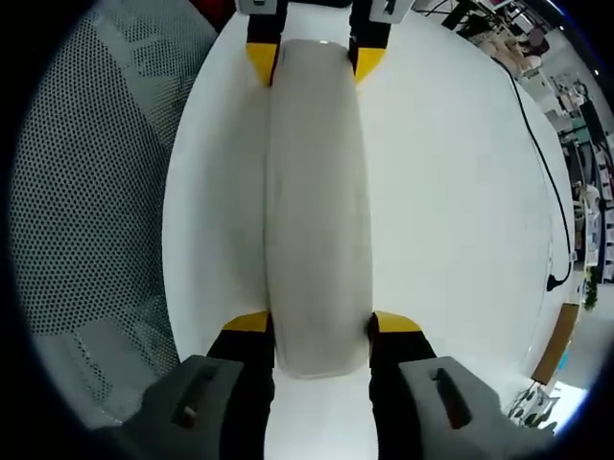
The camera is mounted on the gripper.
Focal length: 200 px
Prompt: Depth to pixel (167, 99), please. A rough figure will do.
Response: Depth: 5 inches.

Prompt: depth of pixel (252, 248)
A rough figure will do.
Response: I'd estimate 5 inches.

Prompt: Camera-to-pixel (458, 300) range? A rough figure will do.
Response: 6 inches from the camera.

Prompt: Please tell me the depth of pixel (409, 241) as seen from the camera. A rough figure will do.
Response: Approximately 5 inches.

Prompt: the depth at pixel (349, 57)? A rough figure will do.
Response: Somewhere near 4 inches.

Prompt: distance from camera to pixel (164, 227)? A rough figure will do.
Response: The camera is 5 inches from pixel (164, 227).

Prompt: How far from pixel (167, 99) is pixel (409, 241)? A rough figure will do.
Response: Estimated: 10 inches.

